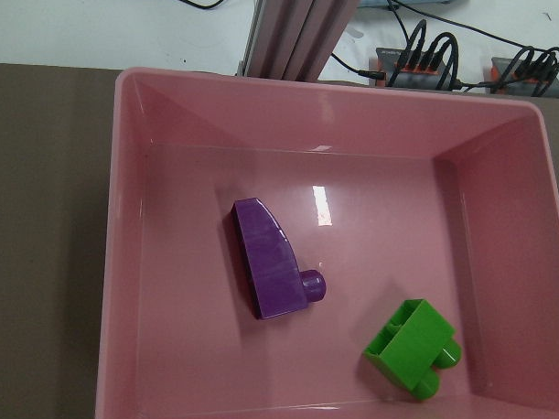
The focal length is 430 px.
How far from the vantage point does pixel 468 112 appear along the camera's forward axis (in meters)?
0.345

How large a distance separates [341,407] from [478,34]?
0.561 m

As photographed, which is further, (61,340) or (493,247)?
(493,247)

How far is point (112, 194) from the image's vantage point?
252 mm

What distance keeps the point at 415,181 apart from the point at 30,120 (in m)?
0.350

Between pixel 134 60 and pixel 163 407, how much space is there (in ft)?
1.263

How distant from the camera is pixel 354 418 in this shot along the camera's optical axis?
31.8 centimetres

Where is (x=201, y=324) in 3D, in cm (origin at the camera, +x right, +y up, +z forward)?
(-6.2, -9.2, 33.9)

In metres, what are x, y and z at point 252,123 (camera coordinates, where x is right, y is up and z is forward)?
(-0.021, 0.070, 0.345)

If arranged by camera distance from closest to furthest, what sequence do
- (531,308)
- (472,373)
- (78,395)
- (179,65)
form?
(78,395), (531,308), (472,373), (179,65)

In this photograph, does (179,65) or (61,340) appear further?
(179,65)

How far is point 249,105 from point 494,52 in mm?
480

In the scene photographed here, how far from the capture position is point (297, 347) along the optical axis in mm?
351

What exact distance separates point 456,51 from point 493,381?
13.93 inches

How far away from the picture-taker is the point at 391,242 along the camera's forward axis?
394mm

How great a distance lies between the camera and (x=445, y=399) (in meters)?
0.361

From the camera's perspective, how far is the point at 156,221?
352 mm

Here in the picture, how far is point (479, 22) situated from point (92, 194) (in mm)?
597

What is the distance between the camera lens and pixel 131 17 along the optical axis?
51.9 cm

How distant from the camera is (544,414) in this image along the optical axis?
1.022 feet

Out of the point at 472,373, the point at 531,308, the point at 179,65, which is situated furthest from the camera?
the point at 179,65

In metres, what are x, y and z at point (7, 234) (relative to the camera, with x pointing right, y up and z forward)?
(-0.211, -0.020, 0.327)
